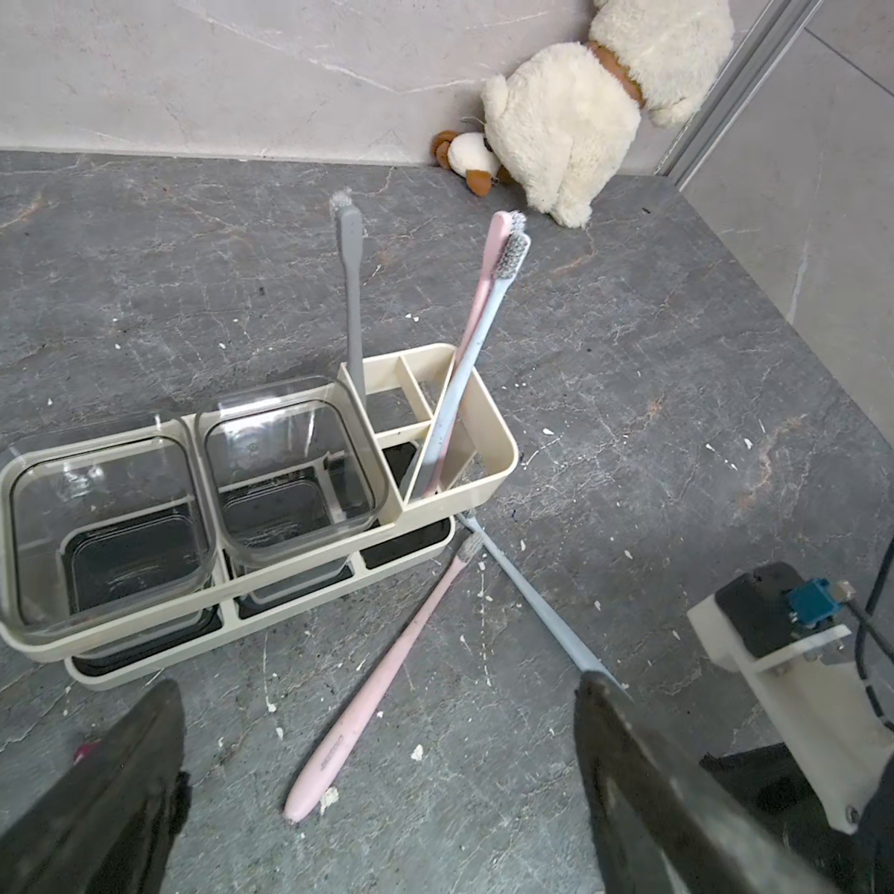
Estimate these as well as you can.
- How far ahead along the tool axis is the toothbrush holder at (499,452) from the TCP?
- Approx. 17.3 cm.
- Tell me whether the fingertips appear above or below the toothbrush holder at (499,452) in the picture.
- The fingertips appear below the toothbrush holder at (499,452) in the picture.
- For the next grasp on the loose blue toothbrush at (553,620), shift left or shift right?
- Looks like right.
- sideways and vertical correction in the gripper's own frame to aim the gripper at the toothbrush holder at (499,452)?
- The in-plane displacement from the gripper axis to the toothbrush holder at (499,452) amounts to 6.3 cm to the right and 4.5 cm down.
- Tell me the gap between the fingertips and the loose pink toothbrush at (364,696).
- About 20.7 cm from the loose pink toothbrush at (364,696).
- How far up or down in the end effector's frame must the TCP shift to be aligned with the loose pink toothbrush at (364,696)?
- The gripper's vertical error to the loose pink toothbrush at (364,696), expressed in its own frame, is 16.5 cm down.
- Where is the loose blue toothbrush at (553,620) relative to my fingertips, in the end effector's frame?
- Measured from the fingertips in the end effector's frame, the loose blue toothbrush at (553,620) lies 11.5 cm to the right, 17.0 cm down and 18.1 cm forward.
